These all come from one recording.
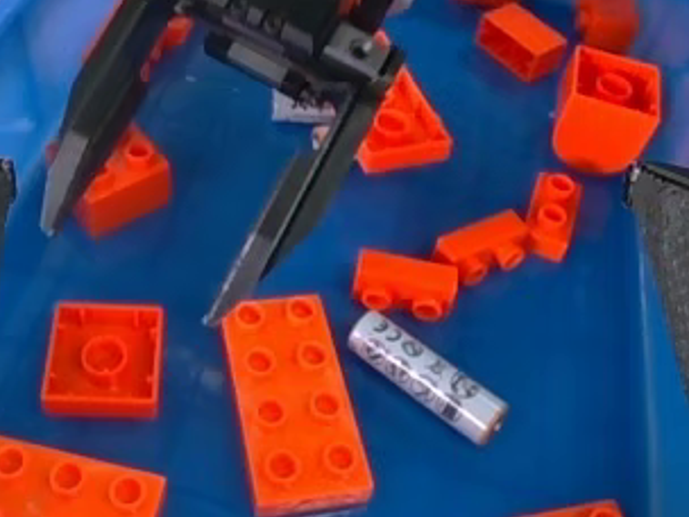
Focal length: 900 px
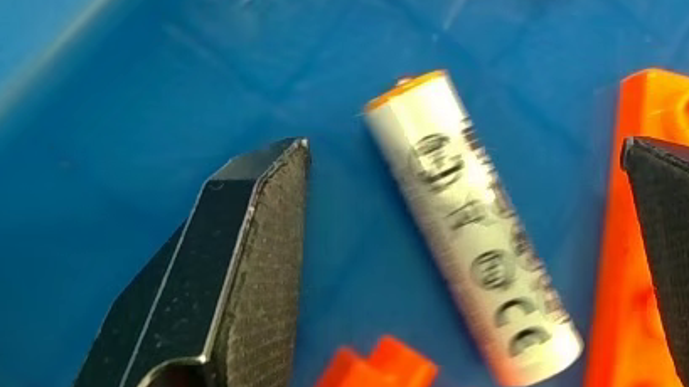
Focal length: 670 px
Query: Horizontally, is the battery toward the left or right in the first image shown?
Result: right
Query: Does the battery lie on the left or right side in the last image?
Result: right
